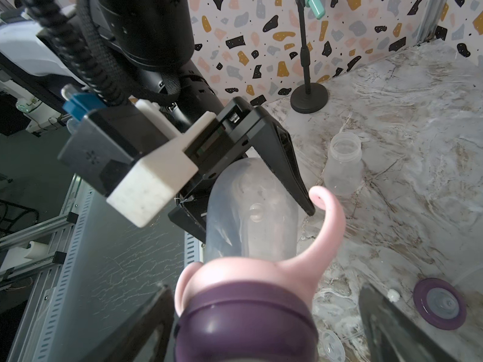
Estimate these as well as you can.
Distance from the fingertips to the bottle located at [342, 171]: 330 mm.
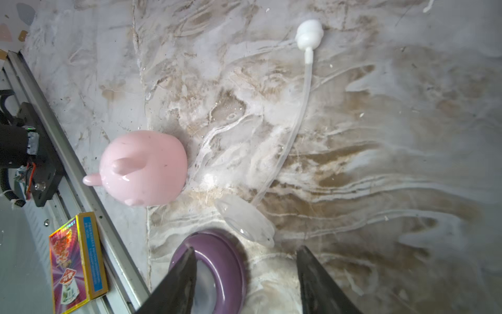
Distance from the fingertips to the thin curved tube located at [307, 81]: 119 mm.
